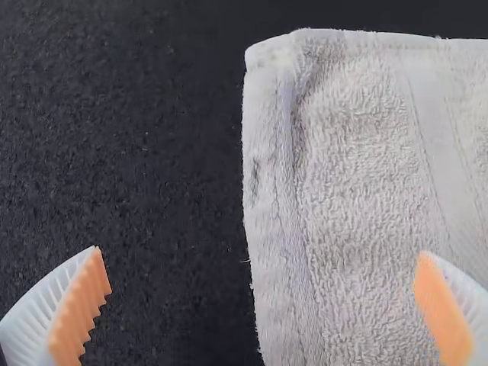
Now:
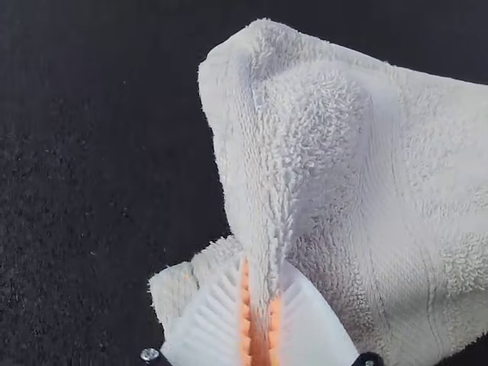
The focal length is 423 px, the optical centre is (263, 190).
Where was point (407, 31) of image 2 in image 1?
out of view
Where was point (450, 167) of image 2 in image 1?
out of view
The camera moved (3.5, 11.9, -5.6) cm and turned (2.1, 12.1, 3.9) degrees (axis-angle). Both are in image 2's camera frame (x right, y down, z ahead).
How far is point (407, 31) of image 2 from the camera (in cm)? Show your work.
In image 1: out of view, so can't triangulate
Depth: about 20.3 cm
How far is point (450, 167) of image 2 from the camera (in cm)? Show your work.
In image 1: out of view, so can't triangulate
Depth: about 14.5 cm
